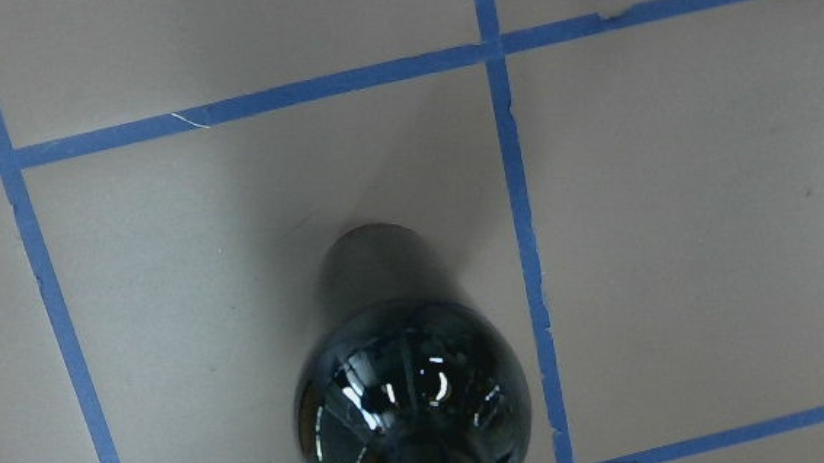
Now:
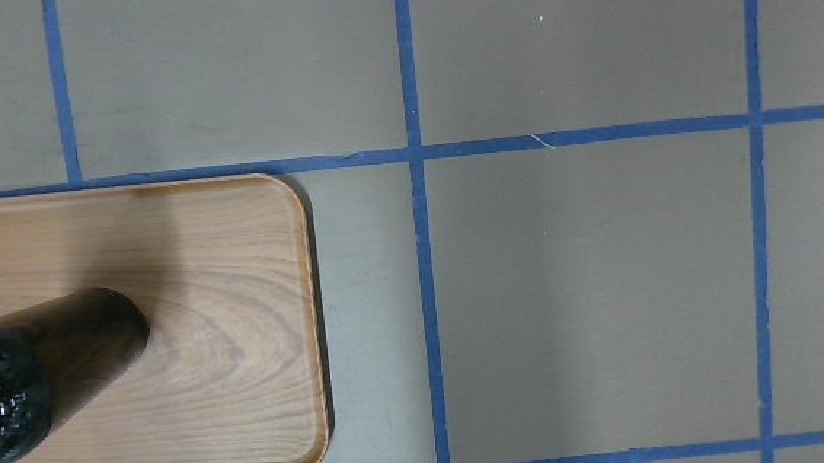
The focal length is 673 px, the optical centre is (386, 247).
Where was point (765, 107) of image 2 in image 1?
[504, 28]
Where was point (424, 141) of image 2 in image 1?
[15, 143]
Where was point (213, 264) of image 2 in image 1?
out of view
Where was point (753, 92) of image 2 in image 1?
[484, 9]
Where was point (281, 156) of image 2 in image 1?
out of view
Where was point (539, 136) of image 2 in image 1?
[183, 113]
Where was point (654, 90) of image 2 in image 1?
[340, 25]
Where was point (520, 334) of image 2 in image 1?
[215, 389]
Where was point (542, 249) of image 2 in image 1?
[222, 272]
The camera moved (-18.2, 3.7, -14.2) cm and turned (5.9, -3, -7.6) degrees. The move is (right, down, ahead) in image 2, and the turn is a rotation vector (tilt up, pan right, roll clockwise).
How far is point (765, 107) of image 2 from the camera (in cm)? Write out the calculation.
In image 1: (504, 28)
Lens distortion: small
Without the rotation = (504, 28) rotated by (-5.9, 3, 7.6) degrees = (560, 120)
Disparity in x = 560 − 765 = -205 px
Pixels from centre = 560 − 386 = 174 px
Depth = (focal length × move right − pixels from centre × move ahead) / disparity = (673 × (-18.2) − 174 × (-14.2)) / (-205) = (-12248.6 − (-2470.8)) / (-205) = -9777.8 / (-205) = 47.7 cm
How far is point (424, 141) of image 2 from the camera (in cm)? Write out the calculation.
In image 1: (15, 143)
Lens distortion: small
Without the rotation = (15, 143) rotated by (-5.9, 3, 7.6) degrees = (76, 171)
Disparity in x = 76 − 424 = -348 px
Pixels from centre = 76 − 386 = -310 px
Depth = (focal length × move right − pixels from centre × move ahead) / disparity = (673 × (-18.2) − (-310) × (-14.2)) / (-348) = (-12248.6 − 4402) / (-348) = -16650.6 / (-348) = 47.8 cm
